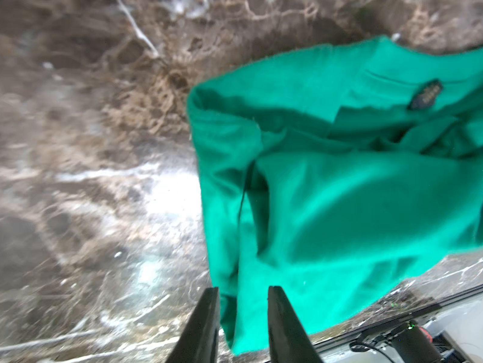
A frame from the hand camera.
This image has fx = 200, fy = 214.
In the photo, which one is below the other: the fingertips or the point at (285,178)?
the fingertips
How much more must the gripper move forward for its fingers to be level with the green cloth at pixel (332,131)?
5 centimetres
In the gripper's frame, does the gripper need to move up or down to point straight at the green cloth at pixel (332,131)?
up
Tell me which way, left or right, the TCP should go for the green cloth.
right
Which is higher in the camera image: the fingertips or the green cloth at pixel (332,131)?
the green cloth at pixel (332,131)
